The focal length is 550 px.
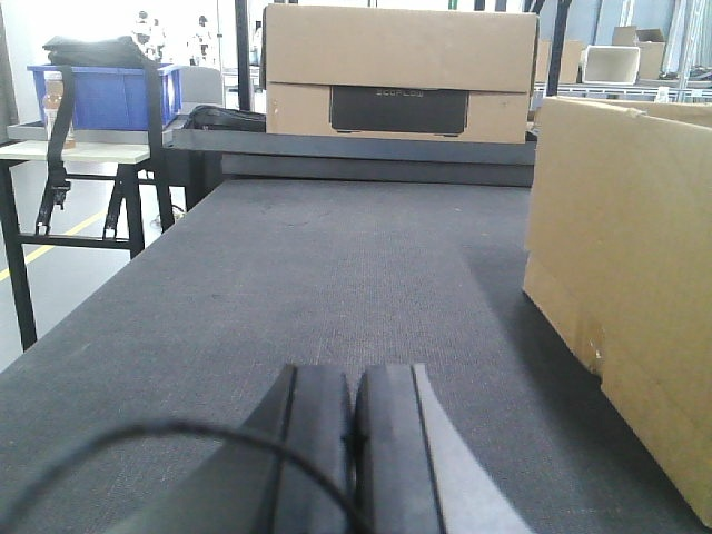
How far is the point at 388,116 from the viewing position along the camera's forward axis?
99.5cm

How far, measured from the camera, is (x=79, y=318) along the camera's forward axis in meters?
0.504

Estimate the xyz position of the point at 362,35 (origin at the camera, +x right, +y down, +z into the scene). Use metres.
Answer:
(0.034, -0.360, 0.954)

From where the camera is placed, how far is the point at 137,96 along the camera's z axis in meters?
1.517

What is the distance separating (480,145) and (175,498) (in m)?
0.975

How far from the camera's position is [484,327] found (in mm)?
496

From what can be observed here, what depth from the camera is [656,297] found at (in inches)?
12.62

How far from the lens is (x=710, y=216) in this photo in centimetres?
27.0

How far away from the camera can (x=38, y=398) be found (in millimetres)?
387

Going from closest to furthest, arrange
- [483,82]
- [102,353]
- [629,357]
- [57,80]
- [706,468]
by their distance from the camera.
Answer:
1. [706,468]
2. [629,357]
3. [102,353]
4. [483,82]
5. [57,80]

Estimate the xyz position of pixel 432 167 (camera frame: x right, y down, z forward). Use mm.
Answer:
(165, -139, 1011)

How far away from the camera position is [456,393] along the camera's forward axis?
0.399 meters

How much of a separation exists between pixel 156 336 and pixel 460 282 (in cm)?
31.3

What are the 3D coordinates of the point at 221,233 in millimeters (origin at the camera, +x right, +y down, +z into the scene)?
(-164, -13, 745)

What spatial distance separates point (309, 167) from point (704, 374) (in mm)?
808

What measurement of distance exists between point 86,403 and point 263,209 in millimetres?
504

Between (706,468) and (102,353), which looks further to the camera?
(102,353)

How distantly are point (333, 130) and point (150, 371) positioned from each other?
0.670 meters

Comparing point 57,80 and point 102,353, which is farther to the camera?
point 57,80

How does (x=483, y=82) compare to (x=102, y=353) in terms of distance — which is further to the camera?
(x=483, y=82)

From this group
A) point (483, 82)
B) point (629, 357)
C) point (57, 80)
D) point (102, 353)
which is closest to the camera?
point (629, 357)

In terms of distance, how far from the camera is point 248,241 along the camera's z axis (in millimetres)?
709

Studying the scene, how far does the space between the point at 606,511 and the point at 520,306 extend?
0.255m
